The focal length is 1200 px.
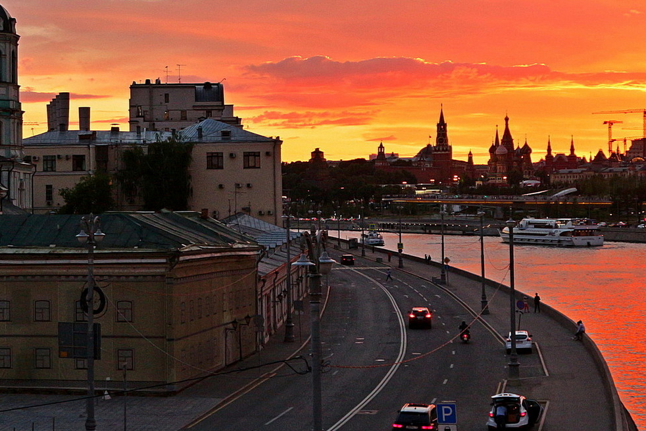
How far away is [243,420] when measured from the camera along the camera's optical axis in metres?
48.5

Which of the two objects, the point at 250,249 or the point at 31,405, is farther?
the point at 250,249

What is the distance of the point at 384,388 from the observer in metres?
56.7

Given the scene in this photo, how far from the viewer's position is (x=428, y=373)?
203 ft

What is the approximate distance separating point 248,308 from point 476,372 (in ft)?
44.5

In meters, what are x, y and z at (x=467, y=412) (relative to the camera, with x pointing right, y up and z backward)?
(6.02, -8.20, -50.60)

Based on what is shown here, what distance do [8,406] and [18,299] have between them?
586 cm

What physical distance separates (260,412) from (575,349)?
26.5 metres

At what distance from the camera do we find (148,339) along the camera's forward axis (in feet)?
179

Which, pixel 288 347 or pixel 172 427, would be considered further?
pixel 288 347

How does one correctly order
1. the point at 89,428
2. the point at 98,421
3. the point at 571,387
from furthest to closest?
the point at 571,387, the point at 98,421, the point at 89,428

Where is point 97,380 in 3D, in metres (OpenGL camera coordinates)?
(-10.39, -7.60, -55.43)

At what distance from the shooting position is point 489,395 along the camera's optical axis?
5486 centimetres

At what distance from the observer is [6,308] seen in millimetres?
55851

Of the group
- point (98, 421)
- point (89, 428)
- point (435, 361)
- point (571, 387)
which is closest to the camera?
point (89, 428)

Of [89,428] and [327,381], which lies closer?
[89,428]

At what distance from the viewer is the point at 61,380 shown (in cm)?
5561

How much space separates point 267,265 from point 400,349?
39.1 ft

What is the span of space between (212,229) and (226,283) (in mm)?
7205

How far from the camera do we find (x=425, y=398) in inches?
2123

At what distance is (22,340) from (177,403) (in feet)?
29.1

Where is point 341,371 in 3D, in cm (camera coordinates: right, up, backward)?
(96, -803, -6228)

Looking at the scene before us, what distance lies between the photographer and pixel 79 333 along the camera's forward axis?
50.6m
